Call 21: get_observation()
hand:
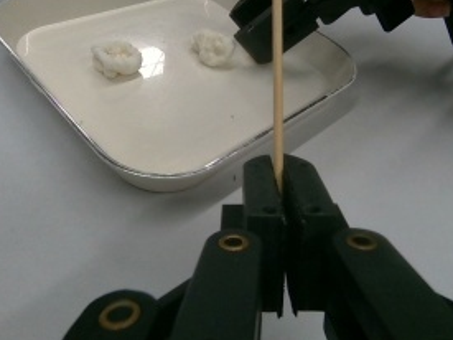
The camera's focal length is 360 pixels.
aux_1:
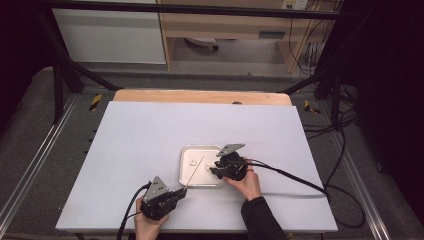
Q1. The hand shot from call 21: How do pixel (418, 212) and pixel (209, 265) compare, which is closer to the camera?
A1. Pixel (209, 265) is the nearer one.

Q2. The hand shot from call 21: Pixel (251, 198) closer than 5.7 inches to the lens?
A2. yes

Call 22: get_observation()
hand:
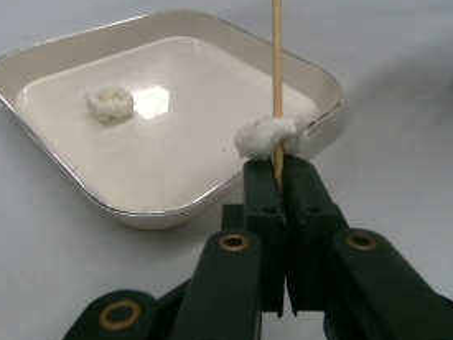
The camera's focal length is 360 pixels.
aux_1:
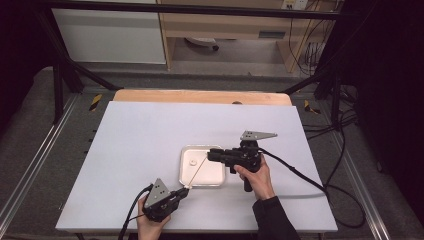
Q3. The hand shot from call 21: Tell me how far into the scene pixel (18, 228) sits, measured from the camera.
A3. Estimated at 4.9 inches.

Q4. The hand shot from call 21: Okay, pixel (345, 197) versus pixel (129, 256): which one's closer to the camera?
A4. Pixel (129, 256) is closer to the camera.

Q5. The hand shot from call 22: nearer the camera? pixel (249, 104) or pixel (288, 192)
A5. pixel (288, 192)

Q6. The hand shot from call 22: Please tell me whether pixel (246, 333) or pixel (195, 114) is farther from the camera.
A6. Pixel (195, 114) lies farther out.

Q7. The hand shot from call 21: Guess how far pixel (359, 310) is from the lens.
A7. It's about 2.2 inches away.

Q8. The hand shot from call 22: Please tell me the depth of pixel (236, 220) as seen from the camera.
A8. It's about 3.3 inches away.

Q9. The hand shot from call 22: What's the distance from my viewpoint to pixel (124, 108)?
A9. I'd estimate 7.2 inches.

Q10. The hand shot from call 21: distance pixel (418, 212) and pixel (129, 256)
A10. It's about 4.8 inches.

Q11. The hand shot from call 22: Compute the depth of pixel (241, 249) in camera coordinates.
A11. That's 2.6 inches.

